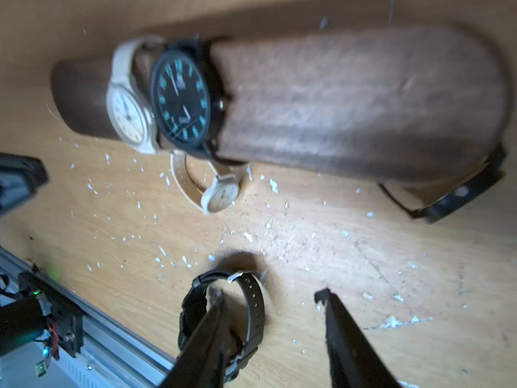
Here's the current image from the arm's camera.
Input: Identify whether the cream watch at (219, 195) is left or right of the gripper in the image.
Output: Left.
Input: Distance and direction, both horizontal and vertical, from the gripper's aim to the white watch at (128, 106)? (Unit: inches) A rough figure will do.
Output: 3in to the left / 2in up.
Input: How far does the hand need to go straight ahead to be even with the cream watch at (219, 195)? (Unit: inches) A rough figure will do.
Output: 4in.
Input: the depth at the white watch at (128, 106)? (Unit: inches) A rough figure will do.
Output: 5in.
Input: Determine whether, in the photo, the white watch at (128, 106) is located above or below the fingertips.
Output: Above.
